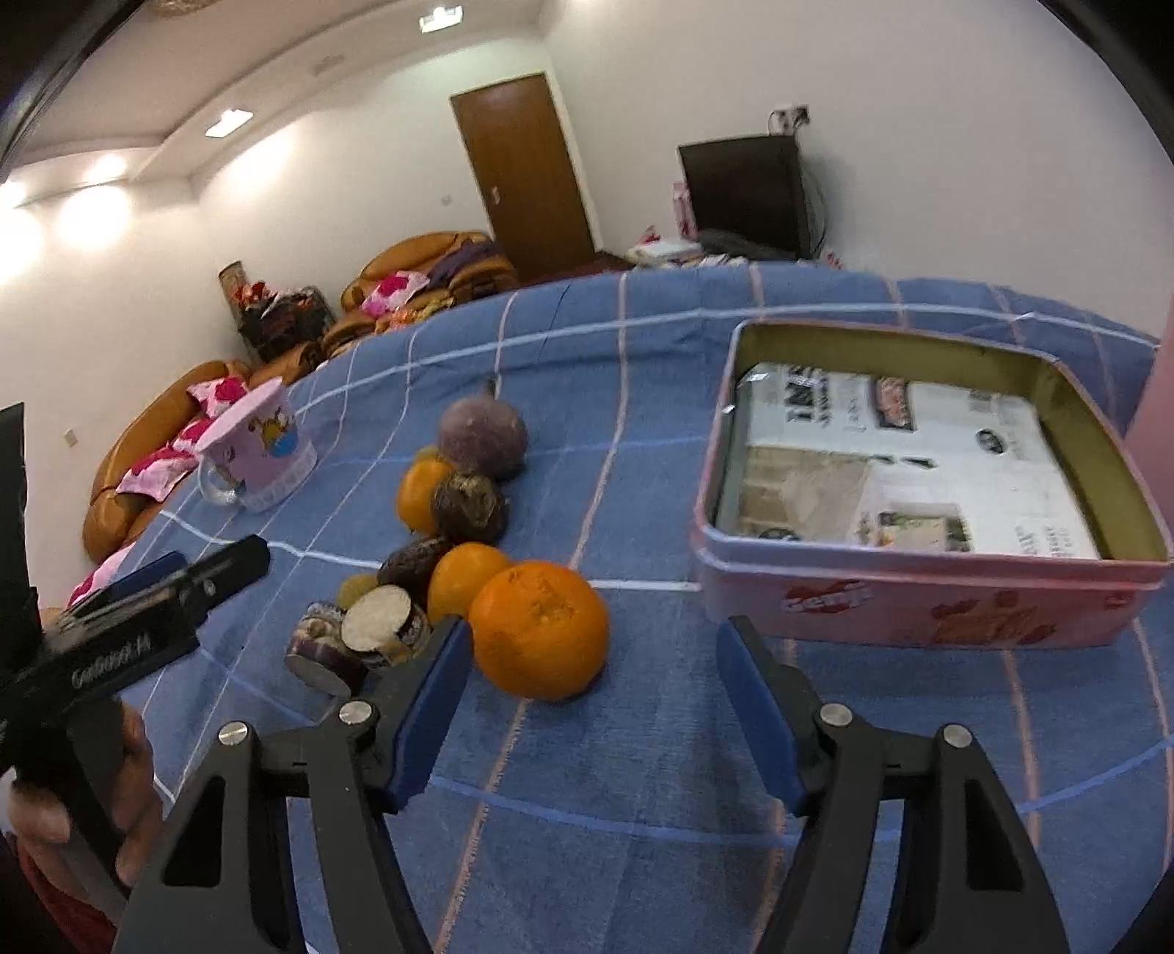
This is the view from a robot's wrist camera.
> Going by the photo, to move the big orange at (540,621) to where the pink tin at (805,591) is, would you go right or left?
right
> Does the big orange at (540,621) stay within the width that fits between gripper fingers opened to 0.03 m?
nope
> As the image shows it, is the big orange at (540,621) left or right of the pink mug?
right
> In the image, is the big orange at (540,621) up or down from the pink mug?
down
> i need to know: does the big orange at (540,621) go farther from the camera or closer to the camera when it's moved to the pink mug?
farther
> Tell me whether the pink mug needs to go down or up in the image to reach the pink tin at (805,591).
down
